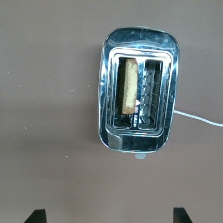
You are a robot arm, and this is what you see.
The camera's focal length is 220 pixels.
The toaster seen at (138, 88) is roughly 0.154 m across.
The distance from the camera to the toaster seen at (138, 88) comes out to 0.422 m.
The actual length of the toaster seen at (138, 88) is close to 0.243 m.
